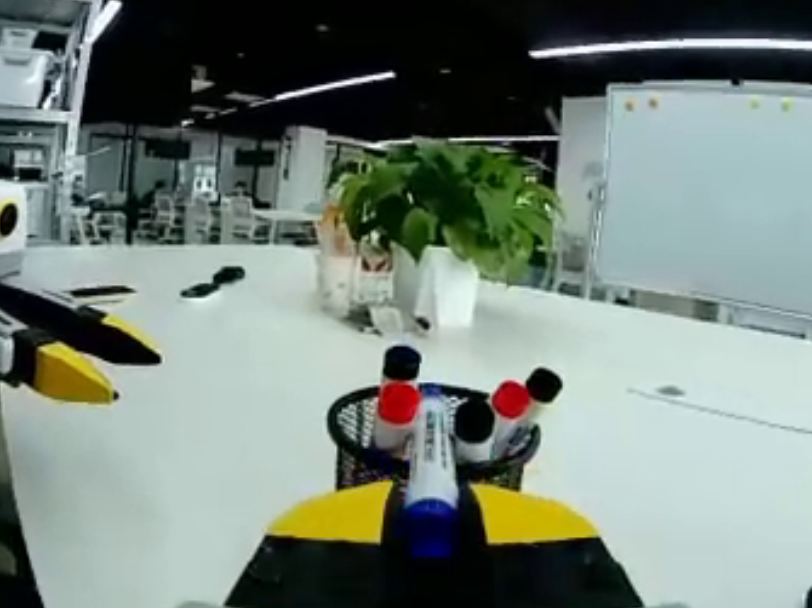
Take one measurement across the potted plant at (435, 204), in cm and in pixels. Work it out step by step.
Physical size: about 27.2 cm
Endpoints: (388, 155), (506, 279)
Size in the image = sqrt((506 - 388)^2 + (279 - 155)^2) = 171 px
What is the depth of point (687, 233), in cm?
126.6
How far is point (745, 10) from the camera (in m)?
2.808
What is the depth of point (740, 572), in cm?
20.5
